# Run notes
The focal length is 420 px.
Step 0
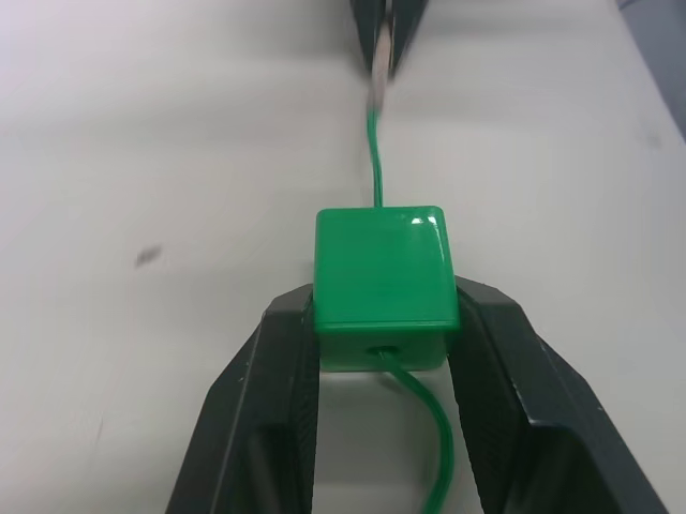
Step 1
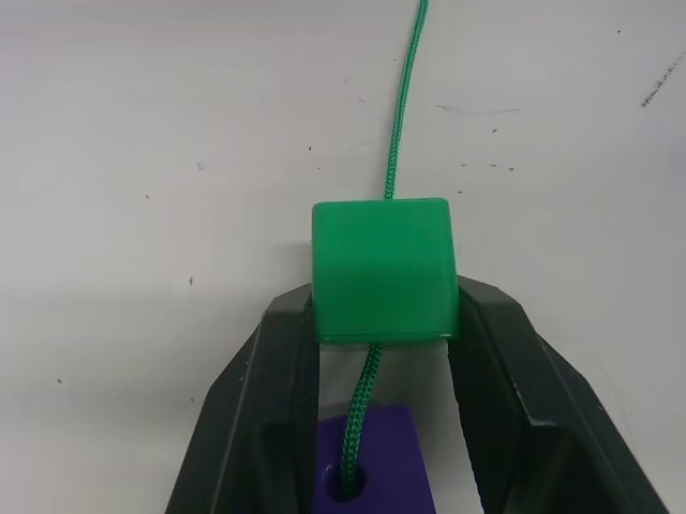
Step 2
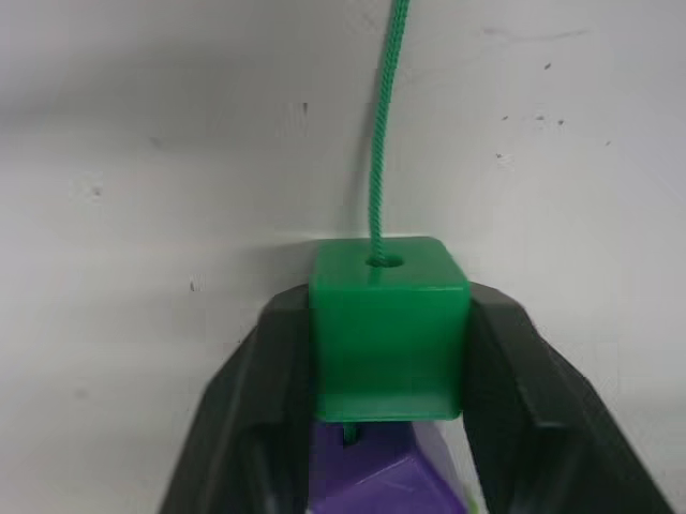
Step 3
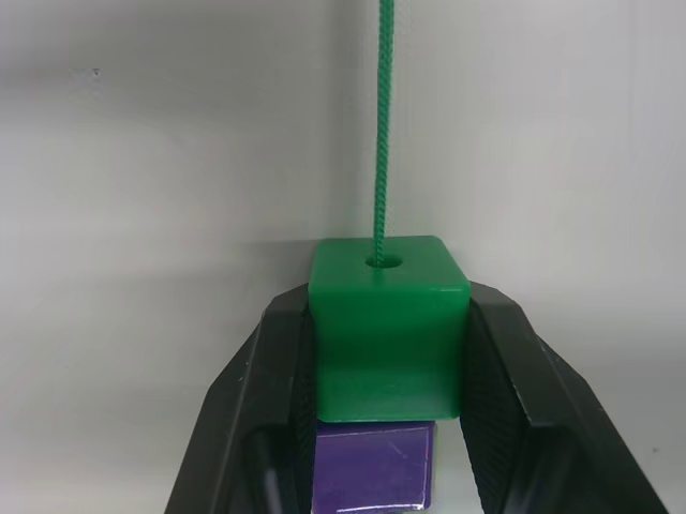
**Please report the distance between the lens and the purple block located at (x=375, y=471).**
95 mm.

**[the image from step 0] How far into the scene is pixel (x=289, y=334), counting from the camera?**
71 mm.

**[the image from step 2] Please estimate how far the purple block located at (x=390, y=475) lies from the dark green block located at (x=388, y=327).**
34 mm.

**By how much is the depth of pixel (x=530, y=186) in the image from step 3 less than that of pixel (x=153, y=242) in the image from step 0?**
20 mm.

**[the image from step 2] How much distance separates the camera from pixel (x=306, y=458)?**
68 mm.

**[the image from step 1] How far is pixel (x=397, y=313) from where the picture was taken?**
80 mm.

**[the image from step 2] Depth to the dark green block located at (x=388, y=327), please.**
76 mm.

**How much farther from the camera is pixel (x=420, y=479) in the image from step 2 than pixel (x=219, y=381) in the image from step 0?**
21 mm.

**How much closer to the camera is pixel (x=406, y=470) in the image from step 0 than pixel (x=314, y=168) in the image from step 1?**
40 mm.

